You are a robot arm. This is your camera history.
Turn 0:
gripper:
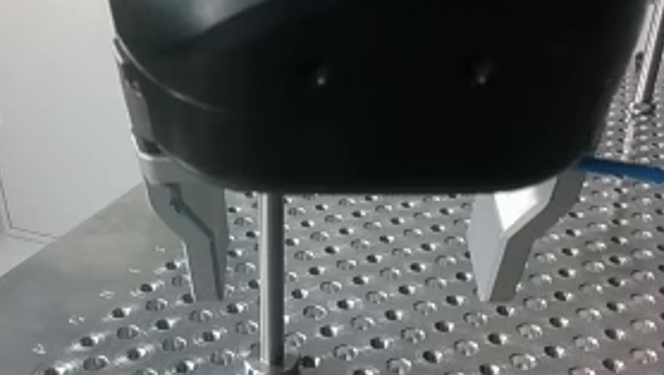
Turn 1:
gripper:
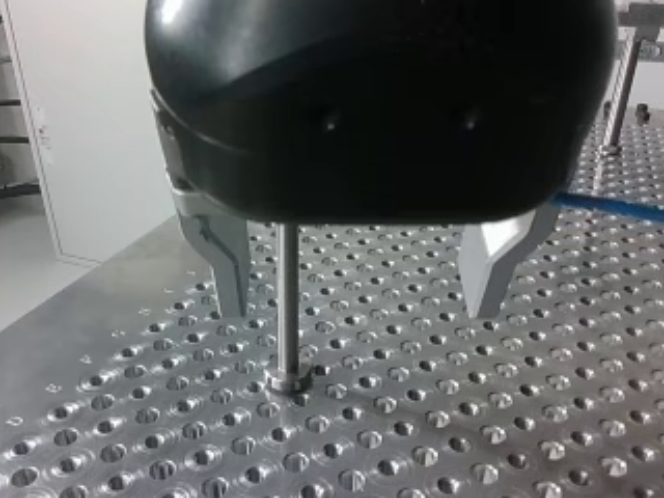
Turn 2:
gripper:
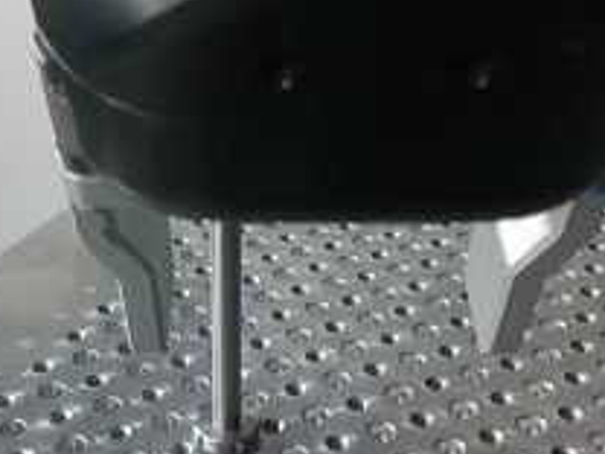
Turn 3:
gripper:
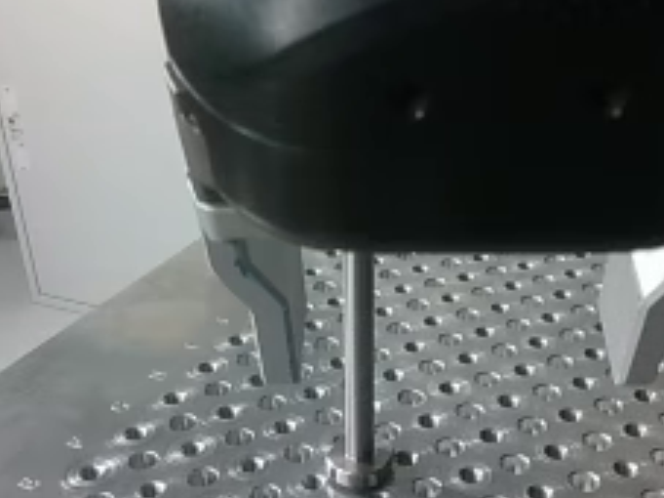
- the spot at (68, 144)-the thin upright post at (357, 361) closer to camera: the thin upright post at (357, 361)
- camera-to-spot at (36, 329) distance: 169.4 cm
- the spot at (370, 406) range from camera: 24.2 cm
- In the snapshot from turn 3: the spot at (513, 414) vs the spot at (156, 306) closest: the spot at (513, 414)
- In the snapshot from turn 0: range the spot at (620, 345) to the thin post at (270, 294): 13.5 cm
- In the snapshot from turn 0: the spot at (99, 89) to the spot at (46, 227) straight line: 41.1 cm
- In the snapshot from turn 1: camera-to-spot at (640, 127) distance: 58.3 cm
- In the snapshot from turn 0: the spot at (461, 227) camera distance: 35.8 cm
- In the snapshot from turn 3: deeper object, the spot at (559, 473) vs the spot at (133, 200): the spot at (133, 200)
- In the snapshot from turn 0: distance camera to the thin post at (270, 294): 23.5 cm
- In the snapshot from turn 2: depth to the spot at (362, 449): 25.1 cm
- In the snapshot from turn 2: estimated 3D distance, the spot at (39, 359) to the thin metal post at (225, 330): 8.6 cm
